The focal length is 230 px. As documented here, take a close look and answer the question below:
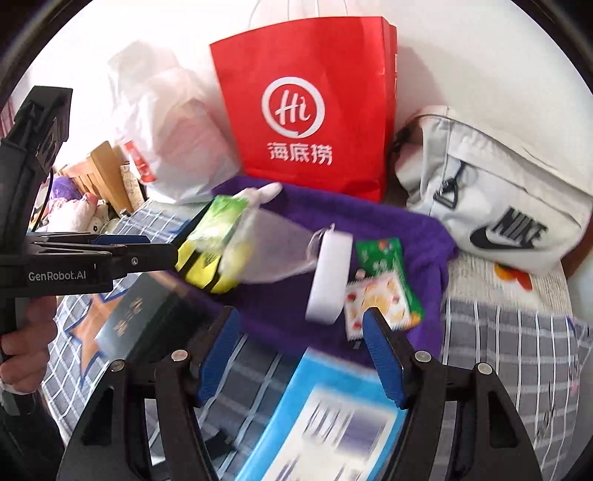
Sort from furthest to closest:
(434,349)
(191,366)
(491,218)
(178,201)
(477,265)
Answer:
(178,201), (477,265), (491,218), (434,349), (191,366)

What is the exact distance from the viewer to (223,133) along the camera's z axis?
361 millimetres

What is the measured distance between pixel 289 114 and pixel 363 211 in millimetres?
159

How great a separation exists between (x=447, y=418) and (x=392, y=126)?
0.355m

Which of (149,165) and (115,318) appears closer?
(115,318)

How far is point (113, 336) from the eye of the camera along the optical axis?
0.165m

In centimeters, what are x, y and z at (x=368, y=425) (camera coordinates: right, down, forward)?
(4.4, 11.5, 11.4)

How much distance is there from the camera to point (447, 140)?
0.669ft

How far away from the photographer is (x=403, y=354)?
0.235 feet

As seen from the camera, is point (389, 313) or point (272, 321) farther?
point (272, 321)

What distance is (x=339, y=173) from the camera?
28.8cm

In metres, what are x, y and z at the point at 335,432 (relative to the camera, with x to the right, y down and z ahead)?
(0.023, 0.119, 0.114)

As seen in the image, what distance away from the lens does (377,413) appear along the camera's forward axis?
11.9 centimetres

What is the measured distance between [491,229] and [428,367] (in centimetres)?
25.0

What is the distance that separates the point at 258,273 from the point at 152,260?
0.394ft

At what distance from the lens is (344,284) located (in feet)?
0.646

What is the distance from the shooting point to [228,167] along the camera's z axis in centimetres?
36.5

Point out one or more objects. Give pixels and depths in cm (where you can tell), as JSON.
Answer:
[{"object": "light blue box", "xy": [326, 418], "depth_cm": 12.1}, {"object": "pale grey Nike sling bag", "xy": [500, 196]}, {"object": "green sachet", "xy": [382, 255], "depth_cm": 26.5}]
